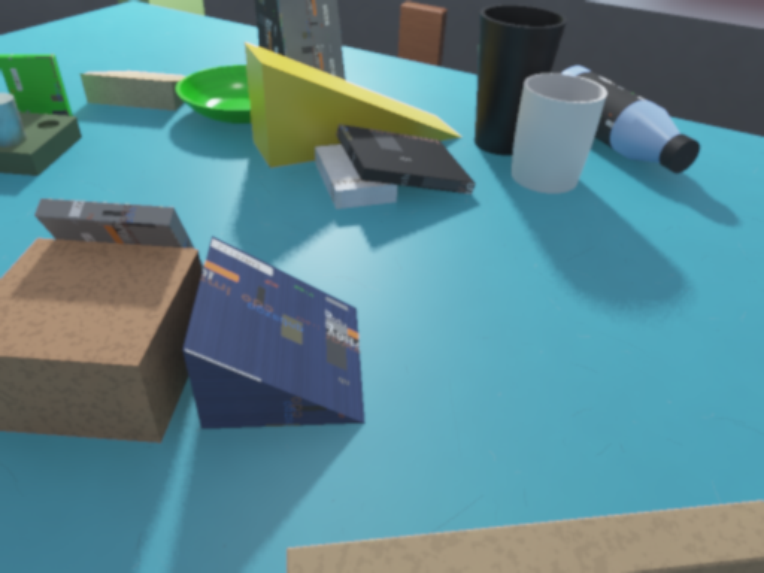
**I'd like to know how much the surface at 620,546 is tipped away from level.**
0°

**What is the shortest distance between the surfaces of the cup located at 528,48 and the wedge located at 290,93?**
11mm

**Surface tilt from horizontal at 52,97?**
90°

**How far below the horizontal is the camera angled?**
38°

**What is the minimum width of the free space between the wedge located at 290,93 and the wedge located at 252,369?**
180mm

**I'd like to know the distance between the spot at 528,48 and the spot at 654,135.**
131mm

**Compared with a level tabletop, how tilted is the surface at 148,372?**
89°

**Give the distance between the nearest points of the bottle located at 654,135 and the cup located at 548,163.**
47mm

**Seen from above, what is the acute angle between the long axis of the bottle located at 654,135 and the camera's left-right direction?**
67°

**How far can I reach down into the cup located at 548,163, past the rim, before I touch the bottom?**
74mm

